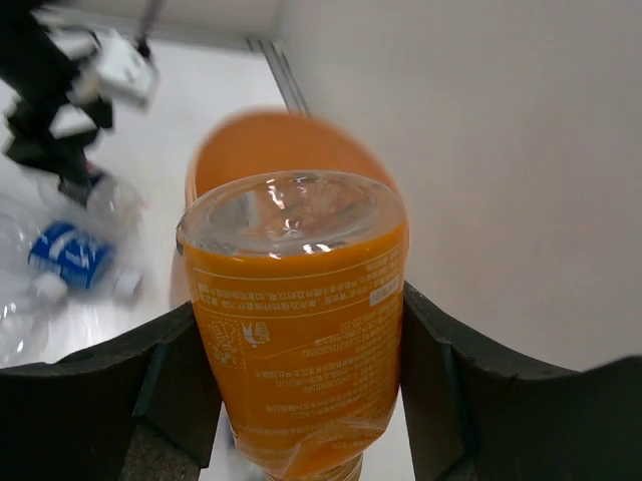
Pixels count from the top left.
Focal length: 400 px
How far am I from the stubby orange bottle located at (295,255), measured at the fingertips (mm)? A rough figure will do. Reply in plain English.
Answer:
Distance is 66 mm.
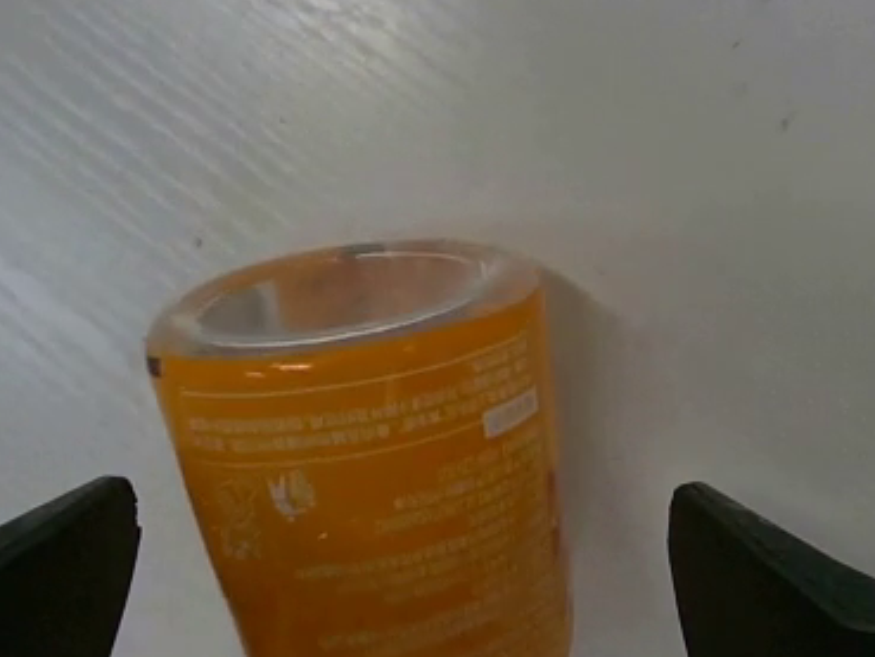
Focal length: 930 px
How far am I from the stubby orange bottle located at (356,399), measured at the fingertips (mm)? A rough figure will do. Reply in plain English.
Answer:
Distance is 34 mm.
